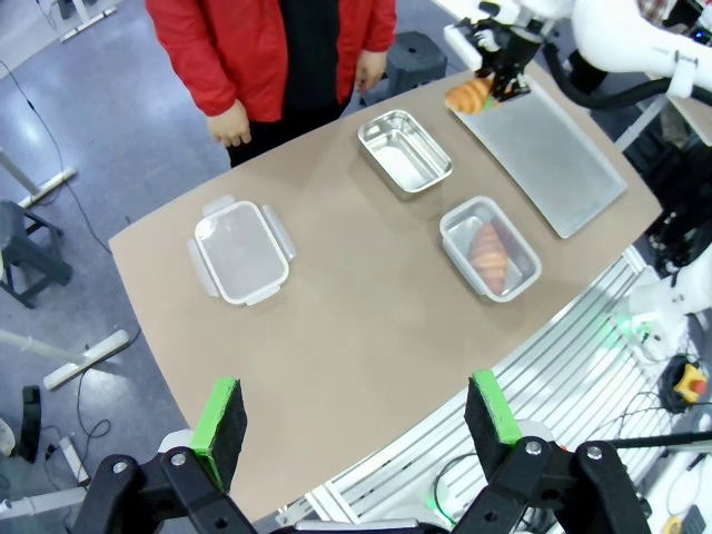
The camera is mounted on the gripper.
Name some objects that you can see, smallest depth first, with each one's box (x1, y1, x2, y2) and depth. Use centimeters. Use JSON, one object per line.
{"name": "clear plastic lid", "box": [195, 201, 289, 305], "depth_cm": 72.2}
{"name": "silver metal container", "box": [441, 196, 542, 303], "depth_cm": 77.1}
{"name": "silver metal container", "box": [358, 110, 452, 200], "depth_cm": 82.1}
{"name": "gray rectangular tray", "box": [455, 80, 627, 238], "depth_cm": 87.1}
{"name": "gray plastic stool", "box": [0, 200, 72, 308], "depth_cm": 121.8}
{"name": "gray plastic stool", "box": [386, 31, 447, 98], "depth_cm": 157.8}

